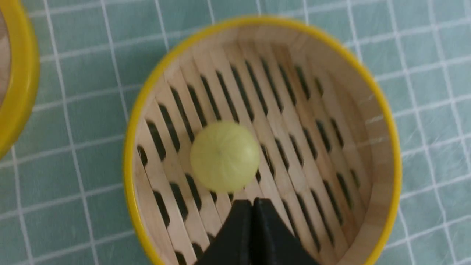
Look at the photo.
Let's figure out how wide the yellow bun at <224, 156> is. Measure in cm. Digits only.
5.5

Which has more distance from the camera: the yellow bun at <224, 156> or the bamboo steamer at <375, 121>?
bamboo steamer

